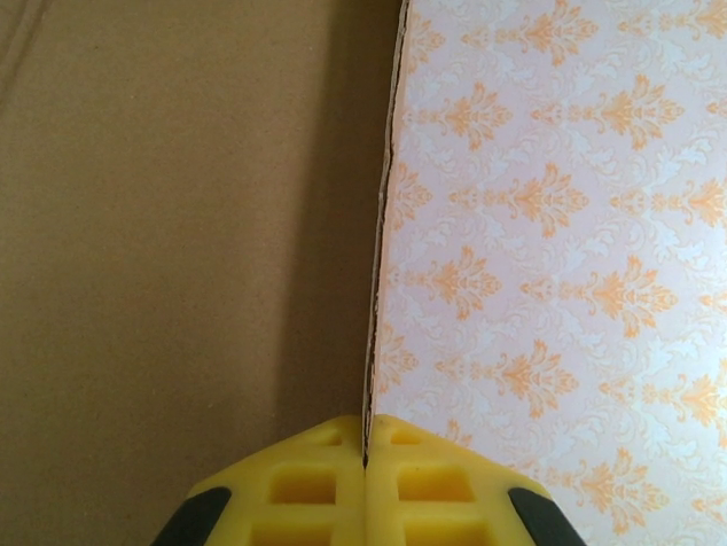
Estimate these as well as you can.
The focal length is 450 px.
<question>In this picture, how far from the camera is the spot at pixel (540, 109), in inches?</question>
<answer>approx. 14.4 inches</answer>
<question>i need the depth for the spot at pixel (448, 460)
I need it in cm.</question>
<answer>approx. 7.2 centimeters</answer>
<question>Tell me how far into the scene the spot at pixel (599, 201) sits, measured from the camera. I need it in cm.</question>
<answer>approx. 34.7 centimeters</answer>
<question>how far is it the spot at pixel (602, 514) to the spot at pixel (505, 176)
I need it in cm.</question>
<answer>approx. 26.8 centimeters</answer>
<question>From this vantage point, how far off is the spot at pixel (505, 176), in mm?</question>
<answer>approx. 370 millimeters</answer>
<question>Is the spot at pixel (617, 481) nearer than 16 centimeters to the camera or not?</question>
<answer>nope</answer>
